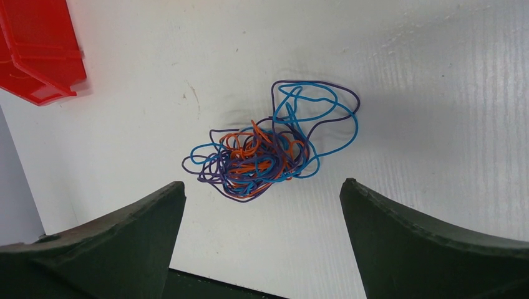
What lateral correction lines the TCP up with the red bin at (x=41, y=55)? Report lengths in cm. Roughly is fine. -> left by 28
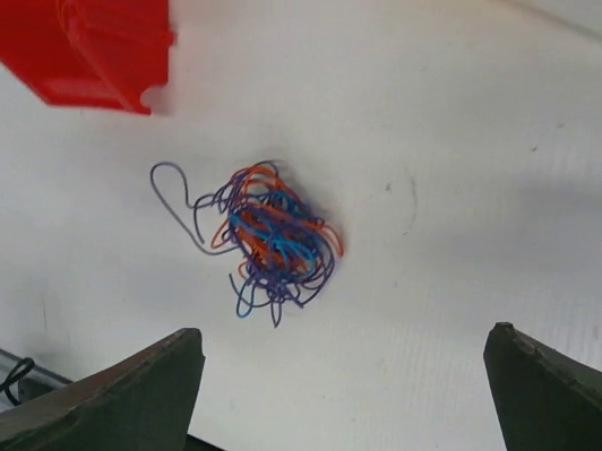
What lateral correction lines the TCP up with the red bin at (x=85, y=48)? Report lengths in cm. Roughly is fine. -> left by 16
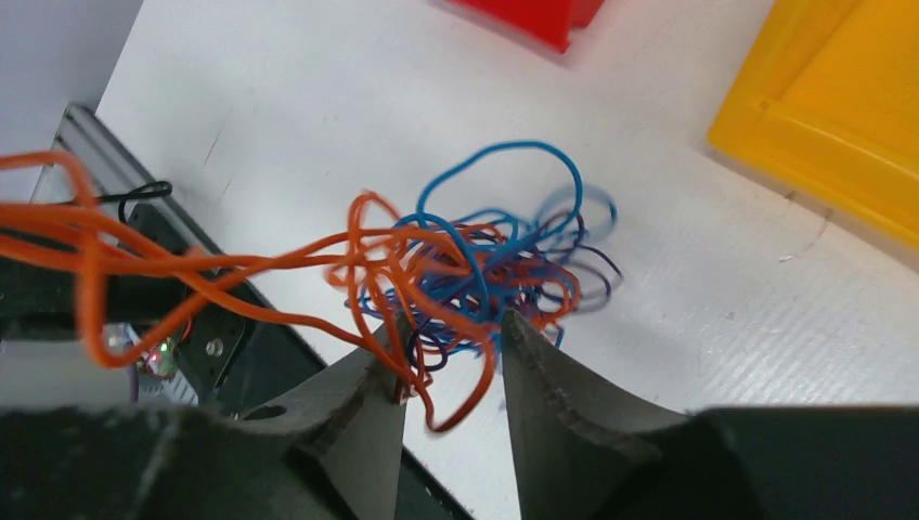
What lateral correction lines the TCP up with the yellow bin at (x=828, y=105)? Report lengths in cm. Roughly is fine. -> right by 17
